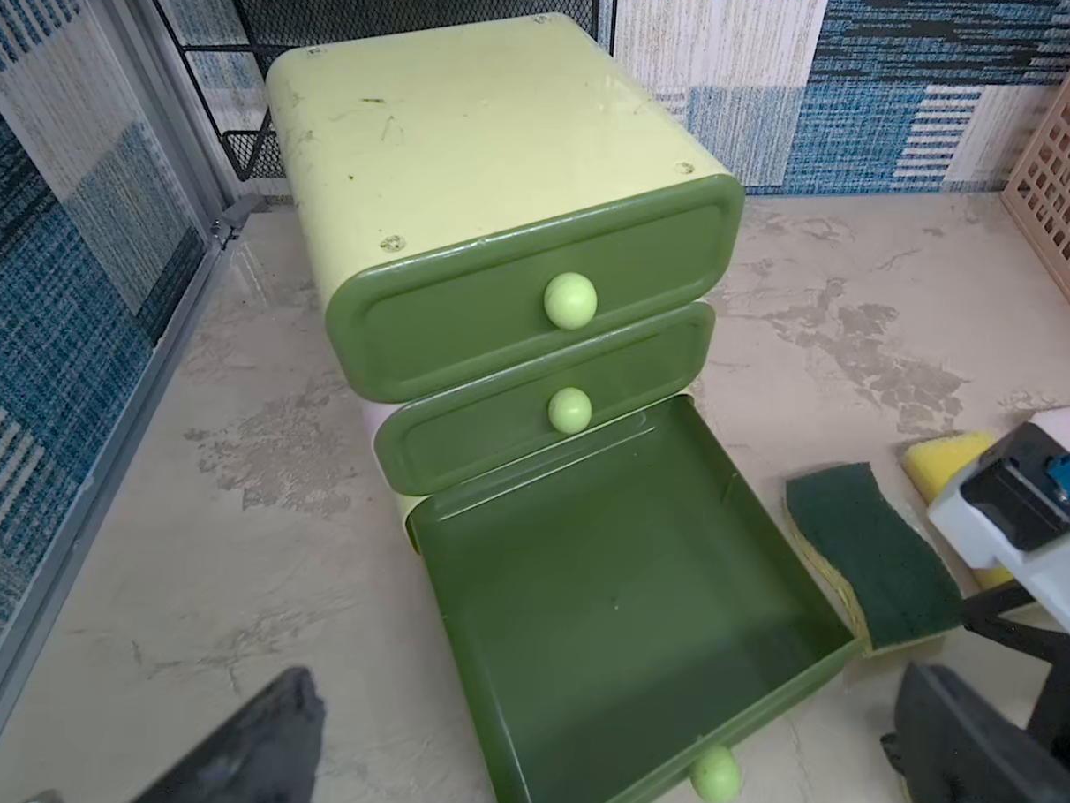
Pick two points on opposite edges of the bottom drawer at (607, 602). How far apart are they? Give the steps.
True size ≈ 20.9 cm
Edges: (467, 698), (758, 501)
Size in pixels = √((758 - 467)² + (698 - 501)²) = 351 px
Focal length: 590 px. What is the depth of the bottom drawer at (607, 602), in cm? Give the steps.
Depth = focal length × true size / size in pixels = 590 × 20.9 / 351 = 35.1 cm
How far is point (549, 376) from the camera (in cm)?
32.3
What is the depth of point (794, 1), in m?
0.574
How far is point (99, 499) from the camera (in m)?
0.407
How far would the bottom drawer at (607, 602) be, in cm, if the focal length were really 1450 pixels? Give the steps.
Depth = focal length × true size / size in pixels = 1450 × 20.9 / 351 = 86.3 cm
